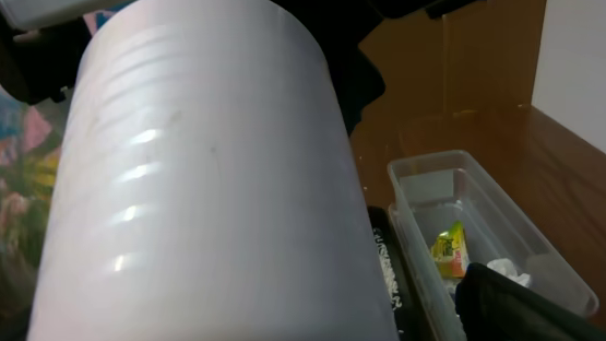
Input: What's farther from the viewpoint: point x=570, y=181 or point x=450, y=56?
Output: point x=450, y=56
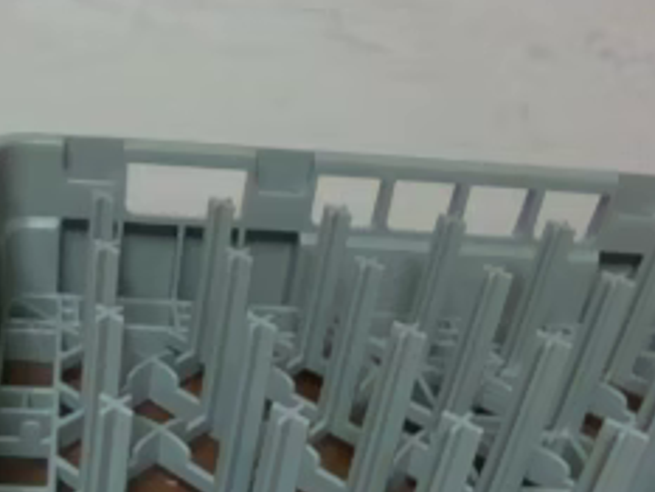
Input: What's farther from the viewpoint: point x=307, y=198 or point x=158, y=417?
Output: point x=307, y=198
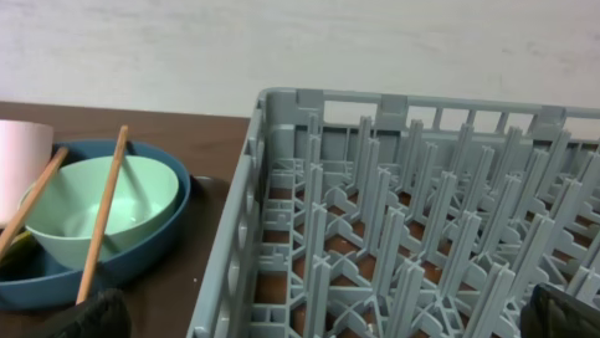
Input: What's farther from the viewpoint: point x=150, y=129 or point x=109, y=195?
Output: point x=150, y=129
